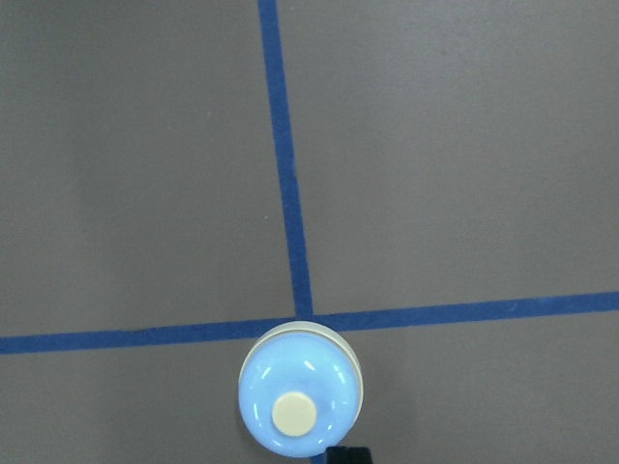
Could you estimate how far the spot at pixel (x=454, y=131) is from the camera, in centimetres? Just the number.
23.3
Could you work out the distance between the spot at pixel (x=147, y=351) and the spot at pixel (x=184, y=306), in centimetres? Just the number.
3.3
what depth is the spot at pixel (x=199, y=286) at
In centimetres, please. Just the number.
24.4
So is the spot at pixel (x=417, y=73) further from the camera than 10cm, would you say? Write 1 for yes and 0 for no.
1
